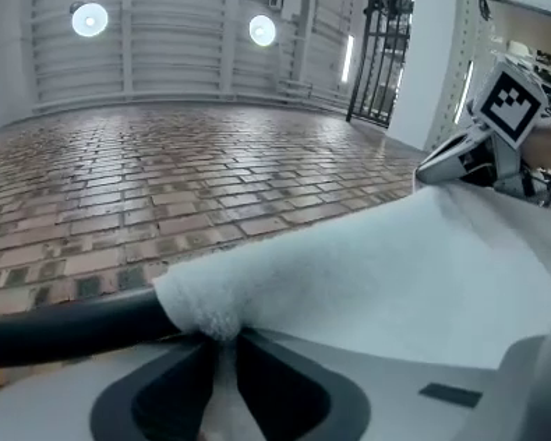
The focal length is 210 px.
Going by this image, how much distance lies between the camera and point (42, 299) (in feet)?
0.611

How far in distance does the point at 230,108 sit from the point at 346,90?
4143 mm

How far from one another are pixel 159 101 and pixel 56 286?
3.547 metres

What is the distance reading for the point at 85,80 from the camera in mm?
2147

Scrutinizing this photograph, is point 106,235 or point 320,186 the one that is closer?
point 106,235

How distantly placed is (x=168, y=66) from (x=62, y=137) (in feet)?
10.499

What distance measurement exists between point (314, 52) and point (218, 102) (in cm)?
313.6

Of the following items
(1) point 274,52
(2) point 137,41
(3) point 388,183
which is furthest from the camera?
(1) point 274,52

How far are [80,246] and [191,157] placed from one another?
577 millimetres

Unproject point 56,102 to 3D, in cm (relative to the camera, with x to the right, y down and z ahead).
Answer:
(-322.5, -191.3, 187.0)

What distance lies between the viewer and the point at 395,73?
2.966 metres

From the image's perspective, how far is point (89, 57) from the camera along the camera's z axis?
2018mm

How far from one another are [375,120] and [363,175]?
3138mm

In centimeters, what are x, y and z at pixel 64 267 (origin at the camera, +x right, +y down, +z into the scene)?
(-36.0, 8.4, 24.6)

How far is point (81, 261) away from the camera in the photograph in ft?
0.879

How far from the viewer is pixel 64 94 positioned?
79.31 inches

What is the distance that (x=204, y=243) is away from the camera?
1.286 feet

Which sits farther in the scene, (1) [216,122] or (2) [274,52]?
(2) [274,52]

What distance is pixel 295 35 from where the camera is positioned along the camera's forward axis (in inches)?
157.36

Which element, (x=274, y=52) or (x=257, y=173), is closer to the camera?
(x=257, y=173)

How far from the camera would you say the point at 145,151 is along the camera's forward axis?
76.0 cm

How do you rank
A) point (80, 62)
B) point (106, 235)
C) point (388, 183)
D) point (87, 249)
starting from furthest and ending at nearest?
1. point (80, 62)
2. point (388, 183)
3. point (106, 235)
4. point (87, 249)

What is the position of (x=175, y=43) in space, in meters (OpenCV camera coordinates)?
(-1.612, -3.225, 2.827)
